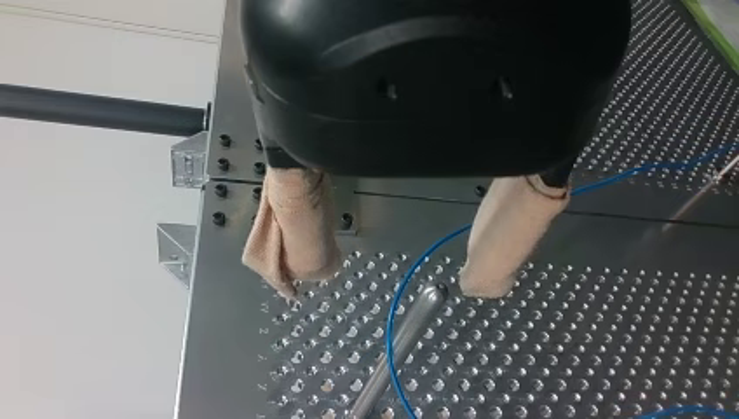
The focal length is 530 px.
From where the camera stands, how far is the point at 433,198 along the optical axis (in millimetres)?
500

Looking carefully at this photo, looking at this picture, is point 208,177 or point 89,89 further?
point 89,89

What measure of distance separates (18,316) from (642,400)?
452mm

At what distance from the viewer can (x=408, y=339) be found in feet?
0.861

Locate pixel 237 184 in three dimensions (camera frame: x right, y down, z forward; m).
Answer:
(-0.117, -0.035, 0.449)

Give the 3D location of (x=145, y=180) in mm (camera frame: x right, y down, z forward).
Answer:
(-202, -40, 466)

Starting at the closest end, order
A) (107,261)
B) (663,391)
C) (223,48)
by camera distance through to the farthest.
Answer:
(107,261) < (663,391) < (223,48)

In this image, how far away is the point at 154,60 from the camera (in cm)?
58.3

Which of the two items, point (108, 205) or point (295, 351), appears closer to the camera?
point (295, 351)

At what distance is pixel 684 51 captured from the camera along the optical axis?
0.868m

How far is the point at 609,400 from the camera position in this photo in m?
0.407

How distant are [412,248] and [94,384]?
253 millimetres

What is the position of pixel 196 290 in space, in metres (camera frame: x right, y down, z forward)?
(-0.127, 0.046, 0.376)

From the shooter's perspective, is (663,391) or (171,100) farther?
(171,100)

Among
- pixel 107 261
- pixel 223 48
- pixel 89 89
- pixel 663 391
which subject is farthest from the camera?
pixel 223 48

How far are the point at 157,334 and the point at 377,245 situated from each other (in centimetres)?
18.2

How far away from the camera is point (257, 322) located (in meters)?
0.374

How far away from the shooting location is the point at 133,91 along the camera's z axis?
54.0 centimetres

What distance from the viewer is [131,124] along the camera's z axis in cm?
51.3

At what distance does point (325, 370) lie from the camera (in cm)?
36.4

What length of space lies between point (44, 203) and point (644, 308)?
51.6 cm

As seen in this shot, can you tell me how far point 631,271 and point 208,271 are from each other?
385 mm

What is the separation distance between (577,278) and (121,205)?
0.402 m
